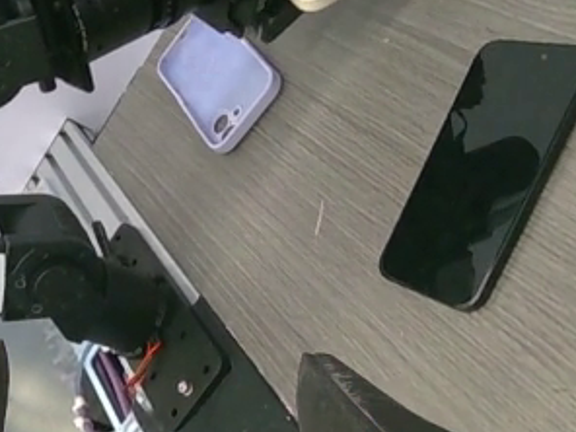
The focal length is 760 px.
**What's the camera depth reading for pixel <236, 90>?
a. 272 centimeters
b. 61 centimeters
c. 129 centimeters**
b. 61 centimeters

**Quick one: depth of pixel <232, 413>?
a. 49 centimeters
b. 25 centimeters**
a. 49 centimeters

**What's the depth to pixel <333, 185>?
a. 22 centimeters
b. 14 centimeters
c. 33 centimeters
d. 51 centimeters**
d. 51 centimeters

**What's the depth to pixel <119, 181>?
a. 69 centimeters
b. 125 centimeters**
a. 69 centimeters

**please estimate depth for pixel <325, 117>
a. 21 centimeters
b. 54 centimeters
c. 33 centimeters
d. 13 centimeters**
b. 54 centimeters

